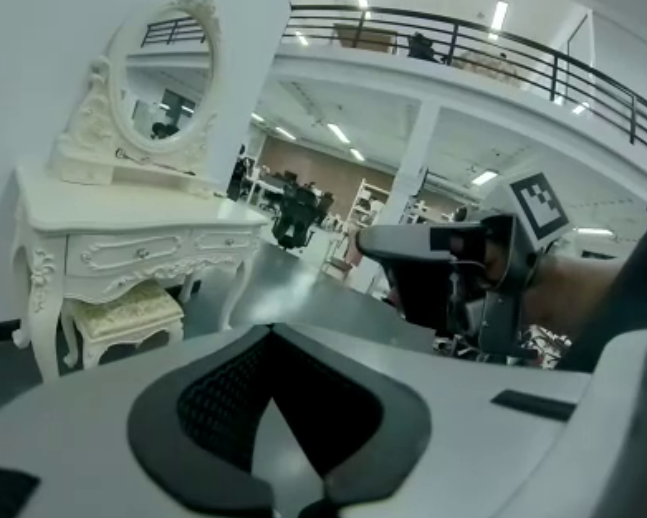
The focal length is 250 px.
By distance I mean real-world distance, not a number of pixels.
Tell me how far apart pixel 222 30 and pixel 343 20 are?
313.6 cm

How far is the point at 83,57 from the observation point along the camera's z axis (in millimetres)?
373

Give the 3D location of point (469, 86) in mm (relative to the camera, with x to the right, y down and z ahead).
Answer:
(1696, -1753, 2243)

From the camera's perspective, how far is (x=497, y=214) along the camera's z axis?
0.633ft

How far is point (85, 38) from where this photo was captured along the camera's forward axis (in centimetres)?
34.2

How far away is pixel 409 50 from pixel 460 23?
77.5 centimetres

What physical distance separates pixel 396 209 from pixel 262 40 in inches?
87.25

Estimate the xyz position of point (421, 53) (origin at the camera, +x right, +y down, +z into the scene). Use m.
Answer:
(1.375, -2.457, 2.492)

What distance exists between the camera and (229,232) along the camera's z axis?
0.933 metres

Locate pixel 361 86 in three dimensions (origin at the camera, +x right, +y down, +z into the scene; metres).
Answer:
(0.567, -2.091, 2.689)

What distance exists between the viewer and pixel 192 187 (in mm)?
982

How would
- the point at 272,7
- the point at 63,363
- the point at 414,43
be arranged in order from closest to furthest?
the point at 63,363 < the point at 272,7 < the point at 414,43

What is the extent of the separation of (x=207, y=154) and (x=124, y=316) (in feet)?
2.798

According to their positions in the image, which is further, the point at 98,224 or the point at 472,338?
the point at 98,224

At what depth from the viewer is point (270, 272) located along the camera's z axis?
8.587 feet

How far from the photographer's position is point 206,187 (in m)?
1.044

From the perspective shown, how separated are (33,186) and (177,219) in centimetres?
42.9

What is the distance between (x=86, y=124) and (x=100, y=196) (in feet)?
0.921

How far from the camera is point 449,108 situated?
241.4 cm

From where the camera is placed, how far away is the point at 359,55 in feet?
8.265

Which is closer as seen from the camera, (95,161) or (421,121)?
(95,161)

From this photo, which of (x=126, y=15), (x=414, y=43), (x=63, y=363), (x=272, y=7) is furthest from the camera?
(x=414, y=43)

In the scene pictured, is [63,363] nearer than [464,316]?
No
